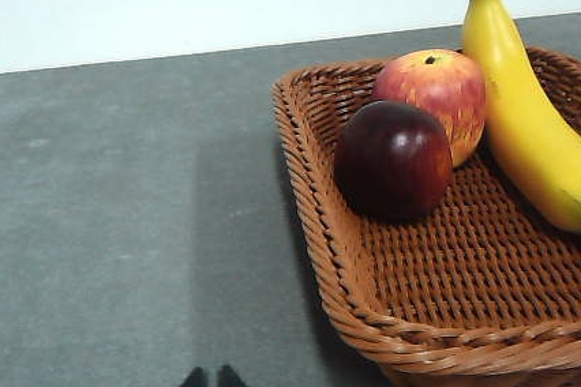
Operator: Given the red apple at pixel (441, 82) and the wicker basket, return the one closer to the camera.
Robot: The wicker basket is nearer.
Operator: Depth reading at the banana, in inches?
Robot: I'd say 12.2 inches.
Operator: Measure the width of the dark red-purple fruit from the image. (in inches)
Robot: Close to 2.4 inches.
